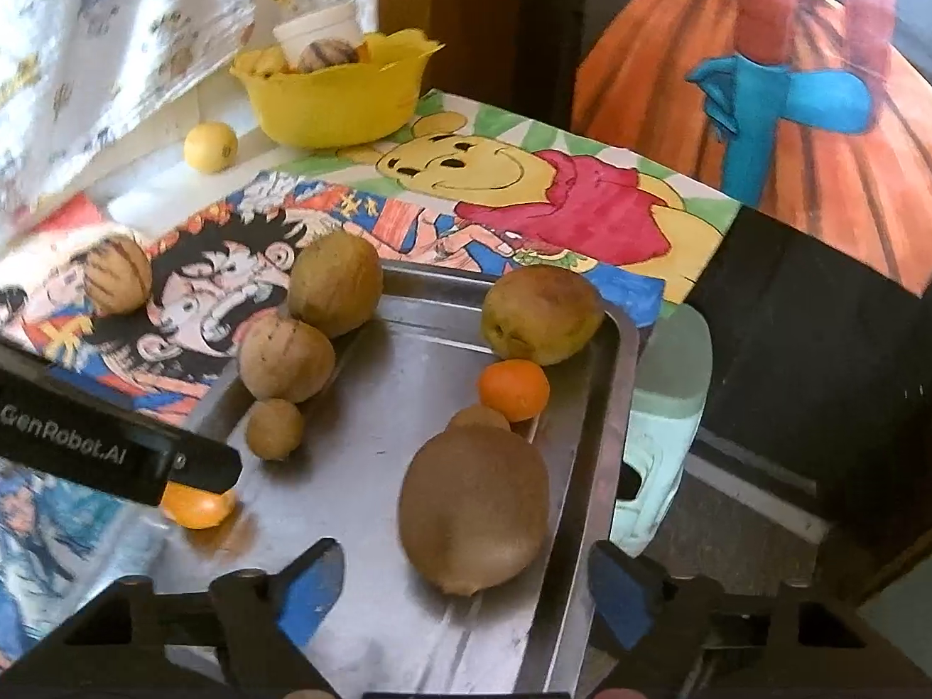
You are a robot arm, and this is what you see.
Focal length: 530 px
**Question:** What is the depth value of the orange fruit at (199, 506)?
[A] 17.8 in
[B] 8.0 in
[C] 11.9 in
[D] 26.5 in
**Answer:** B

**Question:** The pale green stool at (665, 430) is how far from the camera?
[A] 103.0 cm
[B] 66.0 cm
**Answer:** B

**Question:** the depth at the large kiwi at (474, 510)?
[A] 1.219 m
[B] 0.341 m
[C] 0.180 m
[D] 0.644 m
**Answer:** C

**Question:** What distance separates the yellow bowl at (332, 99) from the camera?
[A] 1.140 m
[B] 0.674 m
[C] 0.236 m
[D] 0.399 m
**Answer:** D

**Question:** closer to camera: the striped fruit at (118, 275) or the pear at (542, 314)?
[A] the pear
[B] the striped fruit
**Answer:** A

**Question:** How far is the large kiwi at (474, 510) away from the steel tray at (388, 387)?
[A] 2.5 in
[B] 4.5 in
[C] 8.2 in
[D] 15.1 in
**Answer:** B

